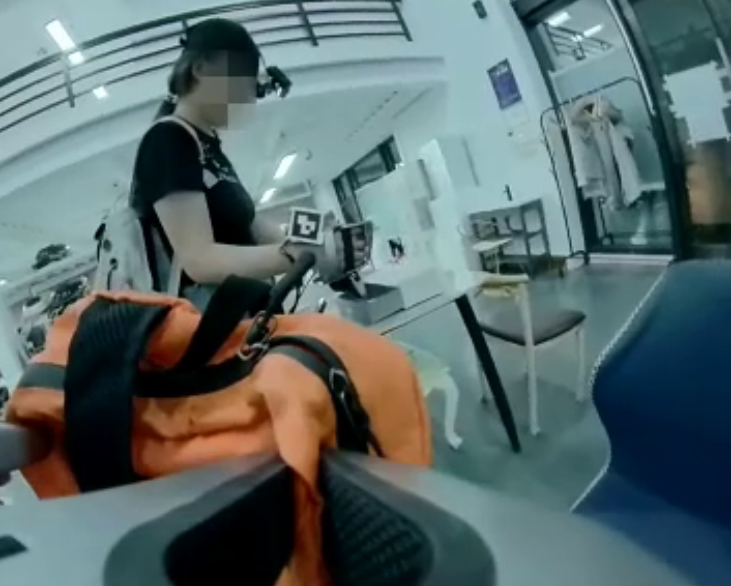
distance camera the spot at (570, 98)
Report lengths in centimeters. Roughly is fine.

~258cm

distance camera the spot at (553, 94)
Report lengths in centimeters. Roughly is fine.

~271cm

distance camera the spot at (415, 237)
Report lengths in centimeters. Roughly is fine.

~425cm

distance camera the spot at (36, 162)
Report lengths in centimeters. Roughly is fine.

~172cm

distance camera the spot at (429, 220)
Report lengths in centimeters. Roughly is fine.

~404cm

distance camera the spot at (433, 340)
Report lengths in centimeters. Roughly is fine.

~240cm

